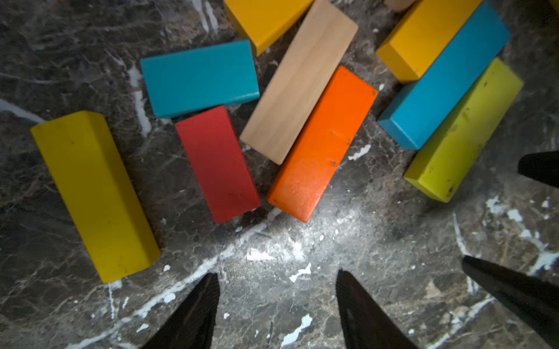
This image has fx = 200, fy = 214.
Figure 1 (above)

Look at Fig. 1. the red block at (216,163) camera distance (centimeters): 11.6
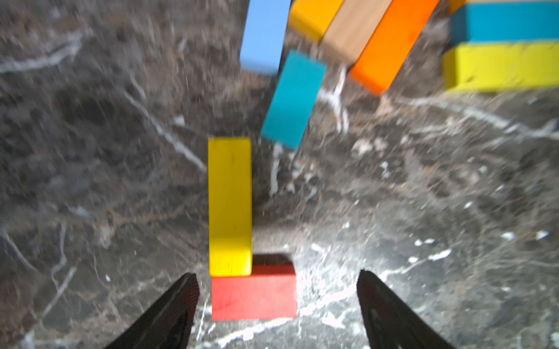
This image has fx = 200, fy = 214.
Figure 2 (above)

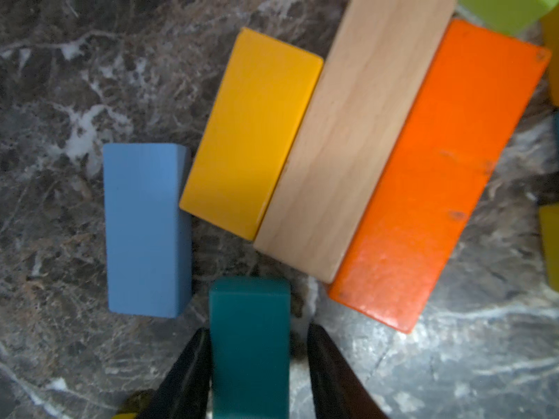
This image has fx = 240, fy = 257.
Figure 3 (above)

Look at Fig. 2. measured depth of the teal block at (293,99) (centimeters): 14.0
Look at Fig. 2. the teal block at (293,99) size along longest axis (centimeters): 6.2
